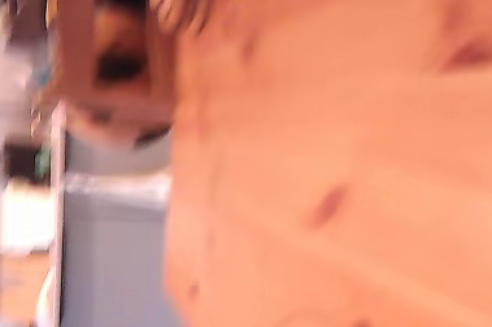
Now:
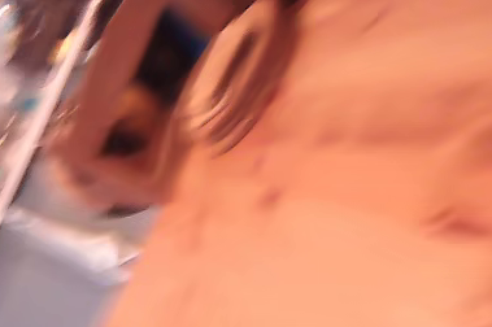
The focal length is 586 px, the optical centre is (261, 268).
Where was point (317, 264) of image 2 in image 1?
[300, 86]
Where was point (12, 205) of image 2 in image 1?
[67, 172]
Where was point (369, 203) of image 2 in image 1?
out of view
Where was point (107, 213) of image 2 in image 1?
[138, 142]
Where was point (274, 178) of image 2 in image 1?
[247, 24]
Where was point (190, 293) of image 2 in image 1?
[215, 177]
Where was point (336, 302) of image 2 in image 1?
[323, 114]
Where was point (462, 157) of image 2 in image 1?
out of view
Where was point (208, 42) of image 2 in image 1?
out of view
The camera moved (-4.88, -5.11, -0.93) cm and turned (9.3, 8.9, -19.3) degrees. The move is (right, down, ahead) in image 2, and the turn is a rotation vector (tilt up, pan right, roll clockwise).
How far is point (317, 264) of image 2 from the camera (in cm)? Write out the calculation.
Match in image 1: (300, 86)
Lens distortion: small
Corrected for the turn = (300, 86) rotated by (-9.3, -8.9, 19.3) degrees = (251, 192)
Parallax in y = 192 - 264 = -72 px
Pixels from centre = 192 - 268 = -76 px
Depth = (focal length * move down - pixels from centre * move ahead) / parallax = (586 * (-5.11) - (-76) * (-0.93)) / (-72) = (-2994.46 - 70.68) / (-72) = -3065.14 / (-72) = 42.6 cm
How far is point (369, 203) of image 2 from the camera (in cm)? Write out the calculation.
Match in image 1: out of view, so can't triangulate
Depth by eye ≈ 40.4 cm
